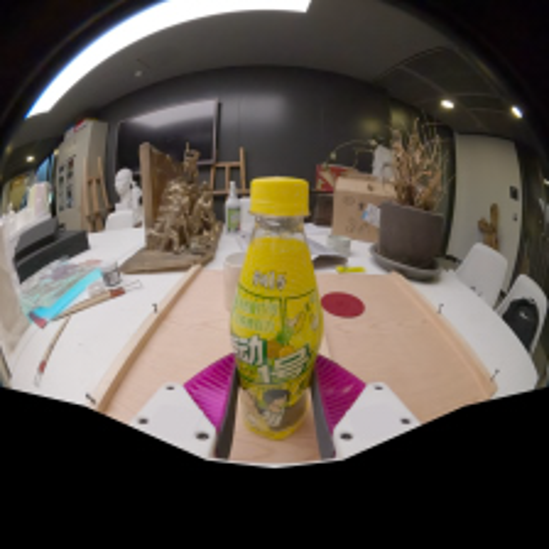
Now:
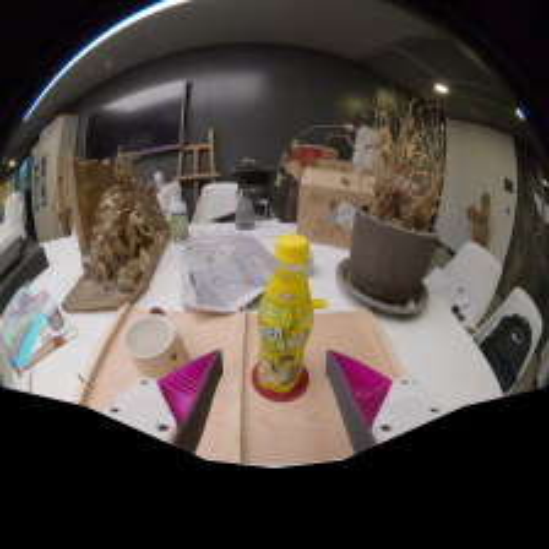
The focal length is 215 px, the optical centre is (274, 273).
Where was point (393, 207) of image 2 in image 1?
[407, 198]
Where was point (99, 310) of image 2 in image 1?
[166, 270]
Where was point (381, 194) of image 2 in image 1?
[398, 188]
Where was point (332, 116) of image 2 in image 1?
[350, 138]
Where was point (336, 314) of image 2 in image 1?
[373, 275]
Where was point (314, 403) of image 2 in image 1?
[372, 318]
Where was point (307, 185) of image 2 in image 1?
[340, 190]
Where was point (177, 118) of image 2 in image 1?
[209, 136]
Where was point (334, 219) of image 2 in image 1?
[363, 218]
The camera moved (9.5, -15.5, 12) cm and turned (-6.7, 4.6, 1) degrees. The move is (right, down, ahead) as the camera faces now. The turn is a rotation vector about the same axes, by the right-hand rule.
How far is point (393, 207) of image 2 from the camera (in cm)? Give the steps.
Match in image 1: (407, 198)
Lens distortion: too large to triangulate
Depth ≈ 42.5 cm
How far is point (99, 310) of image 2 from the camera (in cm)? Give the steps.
Match in image 1: (166, 270)
Lens distortion: too large to triangulate
Depth ≈ 38.7 cm
